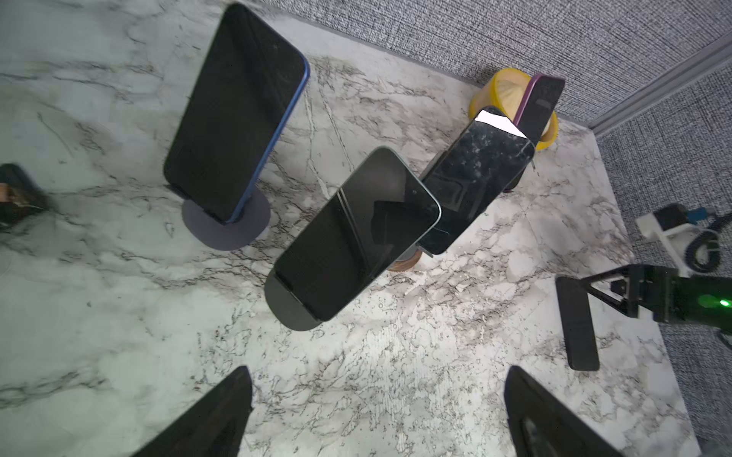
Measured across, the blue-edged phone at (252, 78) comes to 7 cm.
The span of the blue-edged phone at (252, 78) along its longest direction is 14 cm.
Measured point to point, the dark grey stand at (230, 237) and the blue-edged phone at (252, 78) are 16 cm apart.
